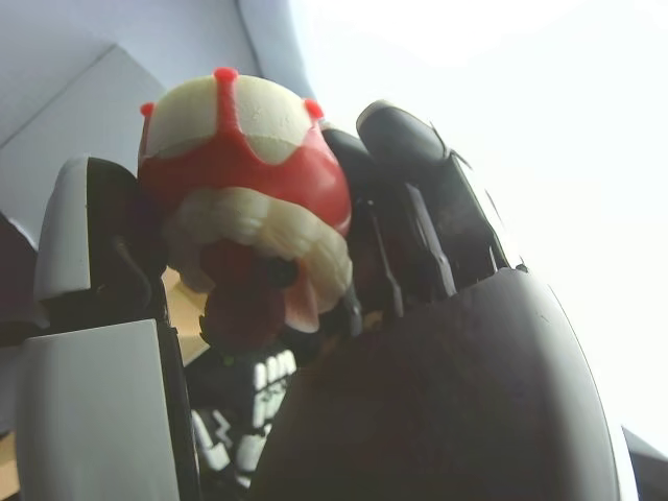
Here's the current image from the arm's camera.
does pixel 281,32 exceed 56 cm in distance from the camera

No

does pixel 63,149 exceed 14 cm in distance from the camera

Yes

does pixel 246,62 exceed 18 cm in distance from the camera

Yes

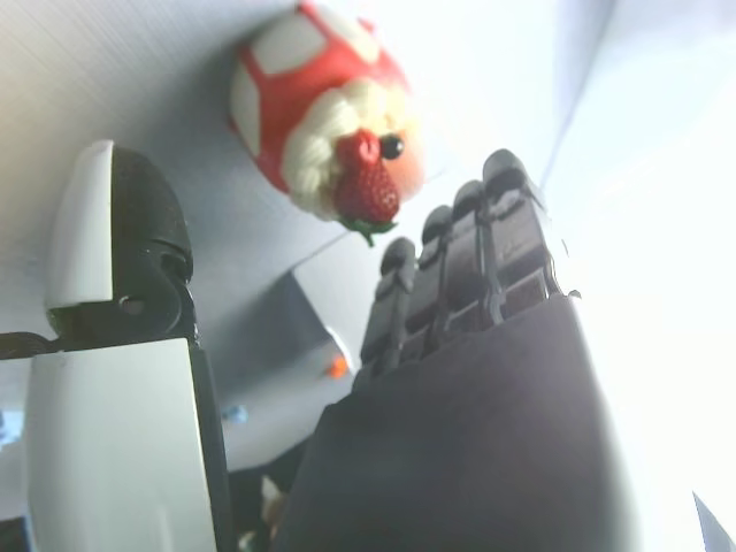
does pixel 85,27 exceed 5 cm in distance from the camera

Yes

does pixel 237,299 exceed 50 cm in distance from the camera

No

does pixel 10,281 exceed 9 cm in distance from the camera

Yes

